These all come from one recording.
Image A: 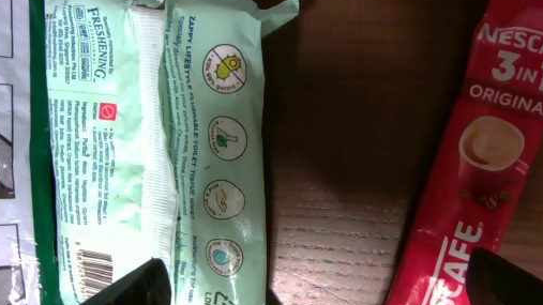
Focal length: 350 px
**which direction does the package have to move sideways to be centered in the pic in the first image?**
Left

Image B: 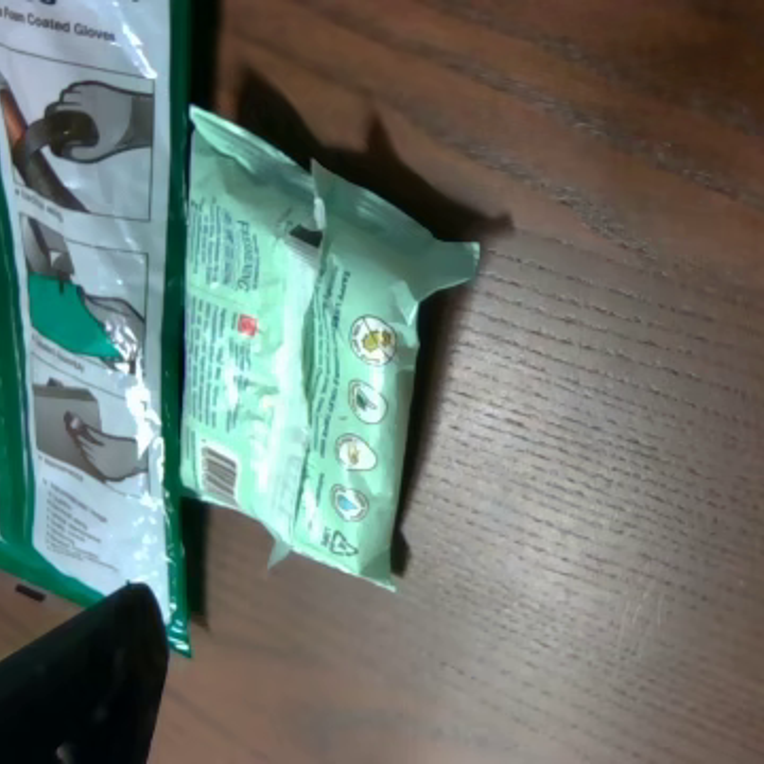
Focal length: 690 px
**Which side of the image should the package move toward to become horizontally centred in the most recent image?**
Right

